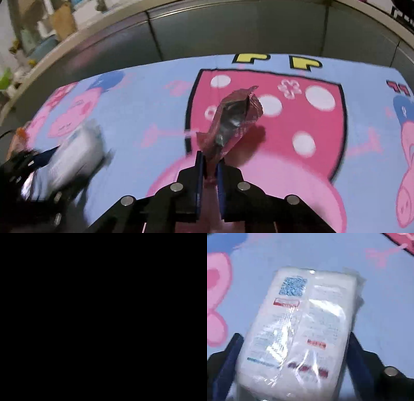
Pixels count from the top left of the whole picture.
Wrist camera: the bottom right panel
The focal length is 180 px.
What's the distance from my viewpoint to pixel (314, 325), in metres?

Around 0.110 m.

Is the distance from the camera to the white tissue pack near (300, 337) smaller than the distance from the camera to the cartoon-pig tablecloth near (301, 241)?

Yes.

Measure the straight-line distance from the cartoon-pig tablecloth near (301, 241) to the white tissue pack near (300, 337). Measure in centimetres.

roughly 13.7 cm

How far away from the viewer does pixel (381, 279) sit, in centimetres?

Maybe 15.9 cm.

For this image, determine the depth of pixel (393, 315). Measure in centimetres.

Somewhere near 14.0 cm.

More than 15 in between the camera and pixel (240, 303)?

No.

